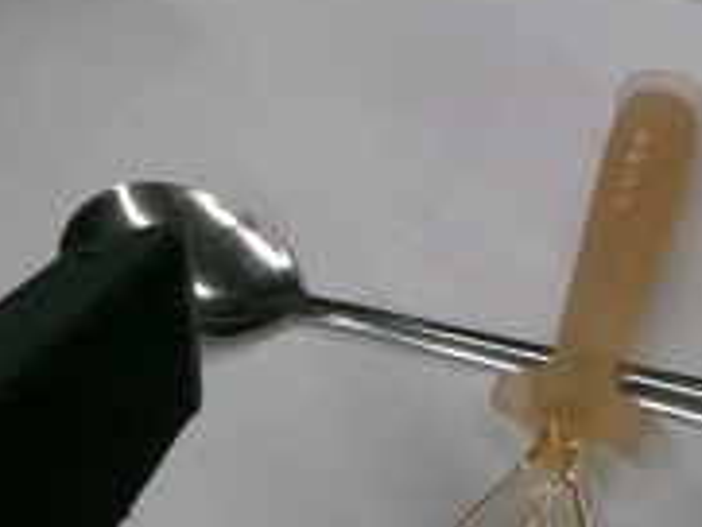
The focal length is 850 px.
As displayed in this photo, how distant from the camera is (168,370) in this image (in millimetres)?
83

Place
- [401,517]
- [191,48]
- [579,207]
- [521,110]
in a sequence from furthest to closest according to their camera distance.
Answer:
[191,48] → [521,110] → [579,207] → [401,517]

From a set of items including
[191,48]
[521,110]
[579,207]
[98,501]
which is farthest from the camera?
[191,48]

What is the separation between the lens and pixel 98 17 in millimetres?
277

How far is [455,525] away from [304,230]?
0.255 feet

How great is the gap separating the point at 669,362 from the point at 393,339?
2.11 inches

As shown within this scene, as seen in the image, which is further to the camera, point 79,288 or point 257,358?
point 257,358

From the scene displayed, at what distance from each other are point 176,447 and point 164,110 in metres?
0.102

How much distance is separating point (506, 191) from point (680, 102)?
4.3 centimetres

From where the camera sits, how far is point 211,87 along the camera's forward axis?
0.781ft

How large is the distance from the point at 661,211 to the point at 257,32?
13.7 cm

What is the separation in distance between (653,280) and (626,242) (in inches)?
0.40

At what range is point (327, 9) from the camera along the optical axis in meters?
0.247

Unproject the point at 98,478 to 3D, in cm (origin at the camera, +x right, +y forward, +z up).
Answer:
(-2.0, 7.5, -1.7)

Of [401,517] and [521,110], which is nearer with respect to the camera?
[401,517]

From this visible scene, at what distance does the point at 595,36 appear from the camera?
0.678ft

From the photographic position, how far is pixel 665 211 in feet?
0.530

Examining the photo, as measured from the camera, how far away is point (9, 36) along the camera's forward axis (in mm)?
284

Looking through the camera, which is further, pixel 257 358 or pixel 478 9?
pixel 478 9

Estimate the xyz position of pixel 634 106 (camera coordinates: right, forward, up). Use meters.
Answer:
(0.062, 0.177, 0.034)

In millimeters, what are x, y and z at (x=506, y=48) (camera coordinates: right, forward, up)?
(40, 214, 56)

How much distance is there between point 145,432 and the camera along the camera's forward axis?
8.0cm

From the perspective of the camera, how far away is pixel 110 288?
0.248 ft
